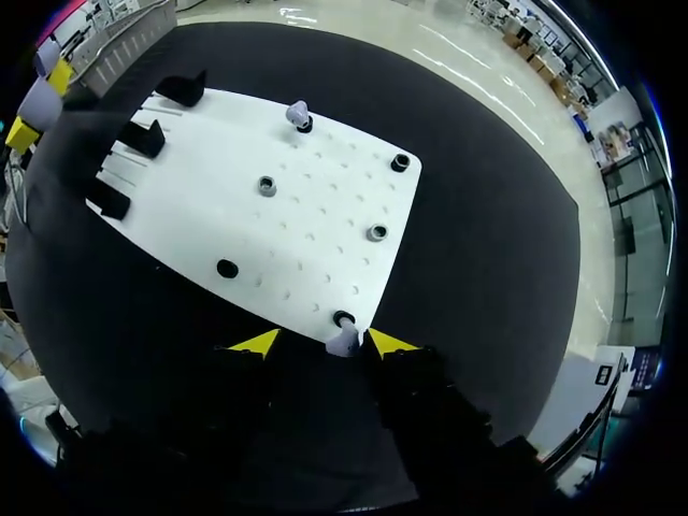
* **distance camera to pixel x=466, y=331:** 15.7 centimeters.
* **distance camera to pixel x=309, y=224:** 15.2 centimeters.
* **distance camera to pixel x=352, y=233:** 15.5 centimeters.
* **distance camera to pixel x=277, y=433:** 12.7 centimeters.
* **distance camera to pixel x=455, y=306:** 15.9 centimeters.
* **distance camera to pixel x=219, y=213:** 14.5 centimeters.
